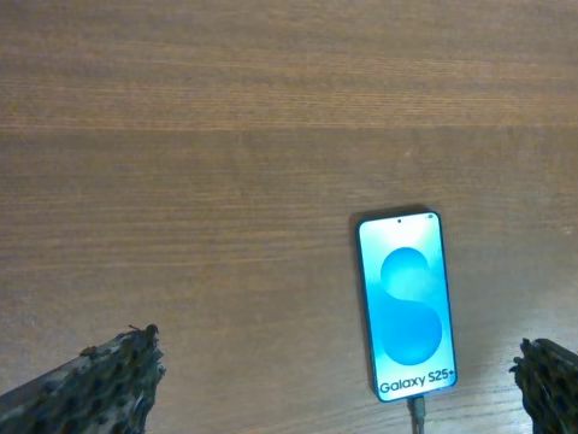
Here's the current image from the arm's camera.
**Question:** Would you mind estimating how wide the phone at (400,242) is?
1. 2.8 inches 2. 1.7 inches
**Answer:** 1

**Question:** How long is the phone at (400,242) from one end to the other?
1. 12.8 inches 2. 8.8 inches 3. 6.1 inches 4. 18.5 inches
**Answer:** 3

